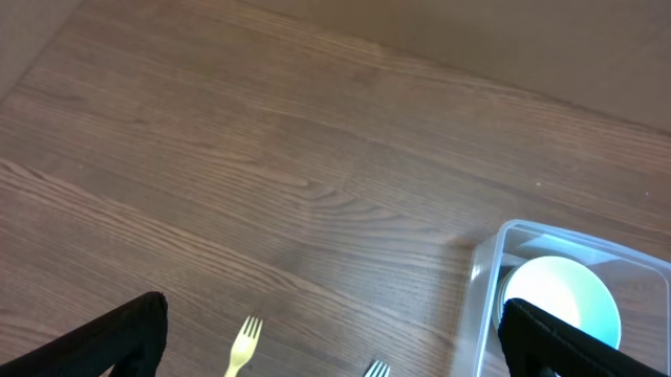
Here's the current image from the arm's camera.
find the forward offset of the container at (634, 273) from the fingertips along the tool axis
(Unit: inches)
8.4 inches
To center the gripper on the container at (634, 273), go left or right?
right
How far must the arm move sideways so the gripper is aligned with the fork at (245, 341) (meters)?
left by 0.107 meters
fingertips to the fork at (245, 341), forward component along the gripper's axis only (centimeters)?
20.8 centimeters
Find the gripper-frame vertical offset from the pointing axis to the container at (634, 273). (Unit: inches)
down by 6.6 inches
